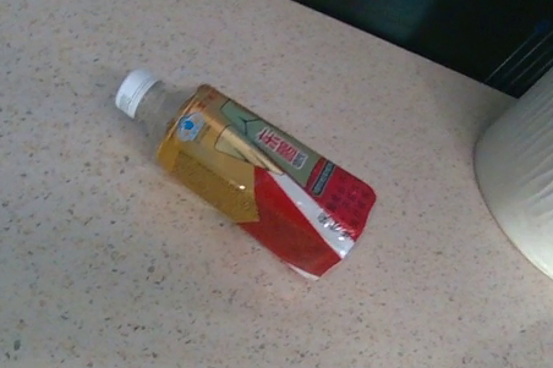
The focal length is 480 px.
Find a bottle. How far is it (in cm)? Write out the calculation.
Location: (302, 206)
Edges: (118, 92), (355, 242)
Size in the image = sqrt((355 - 118)^2 + (242 - 92)^2) = 280 px
Physical size: about 17.9 cm
Distance from the camera = focal length * physical size / size in the image = 480 * 17.9 / 280 = 30.7 cm
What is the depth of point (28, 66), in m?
0.328
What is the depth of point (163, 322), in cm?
28.4
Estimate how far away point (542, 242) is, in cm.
45.4
